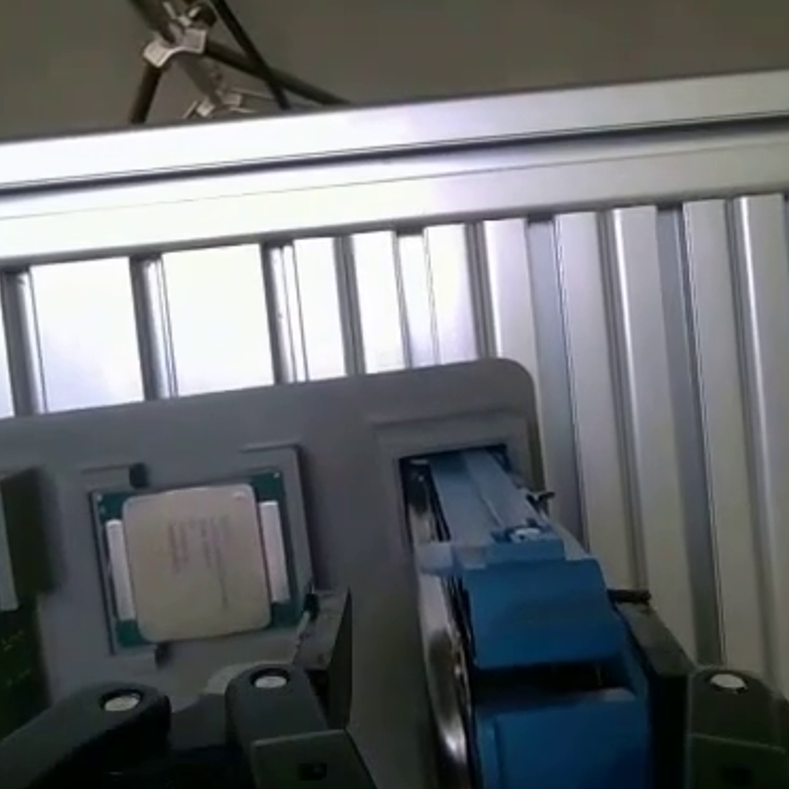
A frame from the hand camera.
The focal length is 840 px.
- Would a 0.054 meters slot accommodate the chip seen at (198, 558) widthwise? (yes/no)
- yes
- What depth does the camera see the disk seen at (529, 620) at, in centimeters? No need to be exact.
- It's 12 centimeters away.
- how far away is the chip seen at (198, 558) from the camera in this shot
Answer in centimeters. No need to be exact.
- 23 centimeters, roughly.
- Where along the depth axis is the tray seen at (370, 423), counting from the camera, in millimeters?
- That's 247 millimeters.
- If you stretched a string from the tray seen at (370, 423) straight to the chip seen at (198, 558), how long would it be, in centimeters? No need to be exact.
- Just about 6 centimeters.
